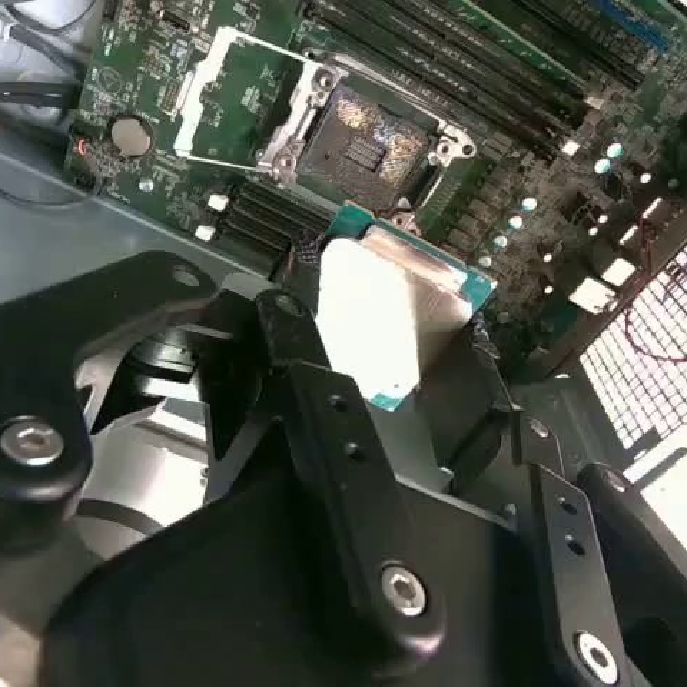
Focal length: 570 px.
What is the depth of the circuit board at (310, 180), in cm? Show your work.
Actual size ~ 32.5 cm
Edge pixels: (78, 180), (673, 180)
Apparent size = 673 - 78 = 595 px
Depth = focal length * actual size / apparent size = 570 * 32.5 / 595 = 31.1 cm
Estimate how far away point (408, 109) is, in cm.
28.9
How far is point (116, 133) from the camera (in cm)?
29.6
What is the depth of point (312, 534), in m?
0.07
